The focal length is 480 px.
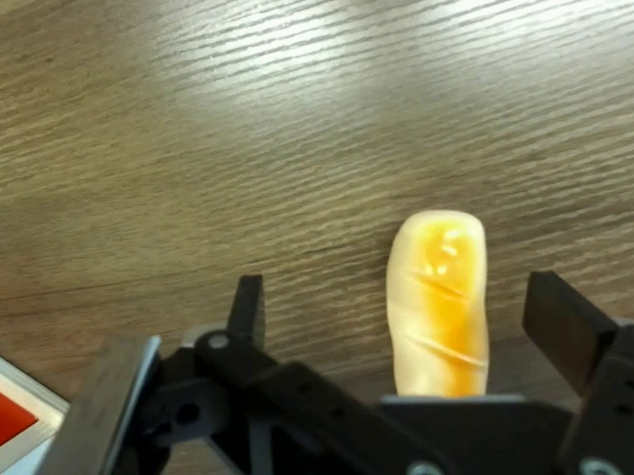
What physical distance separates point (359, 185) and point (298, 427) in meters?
0.116

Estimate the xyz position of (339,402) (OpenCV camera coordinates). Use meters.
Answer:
(0.004, 0.030, 0.086)

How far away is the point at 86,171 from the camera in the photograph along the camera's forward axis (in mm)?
206

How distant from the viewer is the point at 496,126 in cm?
17.2

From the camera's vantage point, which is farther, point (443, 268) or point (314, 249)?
point (314, 249)

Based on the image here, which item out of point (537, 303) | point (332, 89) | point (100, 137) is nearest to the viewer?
point (537, 303)

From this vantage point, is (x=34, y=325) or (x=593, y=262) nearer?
(x=593, y=262)

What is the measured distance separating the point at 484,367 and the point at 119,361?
0.123m

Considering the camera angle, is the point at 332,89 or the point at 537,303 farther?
the point at 332,89

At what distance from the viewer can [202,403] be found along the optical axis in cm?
11.3

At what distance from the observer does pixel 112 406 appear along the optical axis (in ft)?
0.298

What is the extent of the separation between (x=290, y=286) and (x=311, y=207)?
0.108ft

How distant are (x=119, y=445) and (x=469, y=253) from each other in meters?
0.124

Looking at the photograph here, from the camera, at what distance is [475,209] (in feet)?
0.579

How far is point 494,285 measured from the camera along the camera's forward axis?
0.178m

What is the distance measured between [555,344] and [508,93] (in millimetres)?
86

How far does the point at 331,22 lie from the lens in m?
0.179

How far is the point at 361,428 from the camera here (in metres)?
0.078

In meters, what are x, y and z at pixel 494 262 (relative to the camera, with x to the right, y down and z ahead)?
(0.065, 0.009, 0.177)

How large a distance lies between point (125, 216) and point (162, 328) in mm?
50

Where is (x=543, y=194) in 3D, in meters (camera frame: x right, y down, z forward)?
(0.080, -0.015, 0.171)

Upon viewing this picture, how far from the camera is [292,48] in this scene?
7.20 inches

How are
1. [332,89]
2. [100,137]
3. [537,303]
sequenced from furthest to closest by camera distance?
1. [100,137]
2. [332,89]
3. [537,303]
